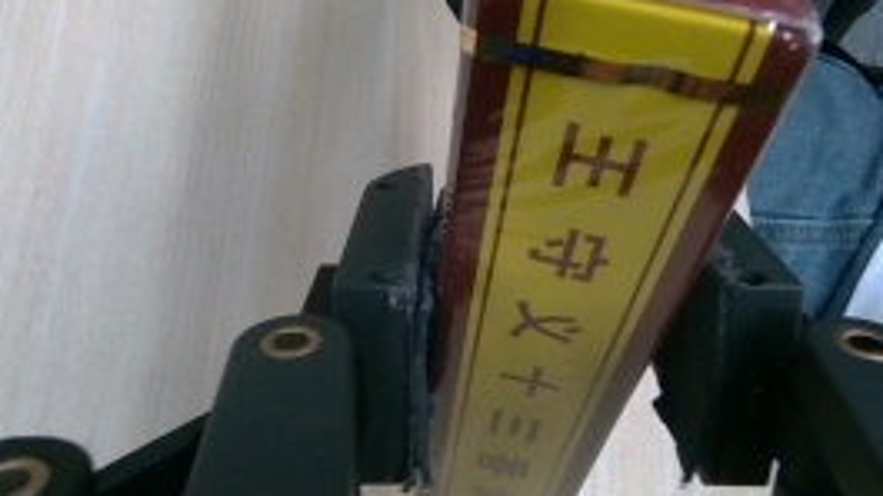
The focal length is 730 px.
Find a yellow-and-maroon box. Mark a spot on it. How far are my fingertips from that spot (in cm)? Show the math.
Where the fingertips would meet: pixel (531, 228), depth ≈ 11.4 cm
Yellow-and-maroon box: pixel (644, 18), depth ≈ 5.3 cm
Forward = object depth − fingertip depth = 5.3 − 11.4 = -6.1 cm
Right of the fingertips ≈ 0.3 cm
Down from the fingertips ≈ -1.9 cm
Straight-line distance = √(forward² + right² + down²) = √((-6.1)² + 0.3² + (-1.9)²) = 6.4 cm
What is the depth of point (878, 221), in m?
0.312
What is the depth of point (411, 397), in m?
0.080
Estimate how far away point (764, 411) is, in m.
0.077
